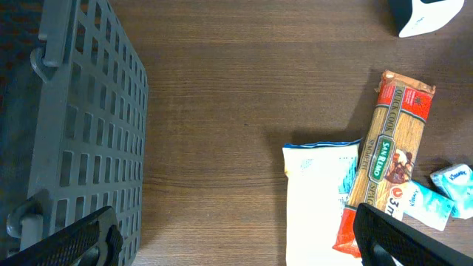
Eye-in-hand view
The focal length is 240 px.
In this image, the dark grey slatted basket located at column 81, row 125 sits on the gripper's left.
The horizontal offset in the image from the tool tip to the white bag located at column 325, row 200 is 13.8 cm right.
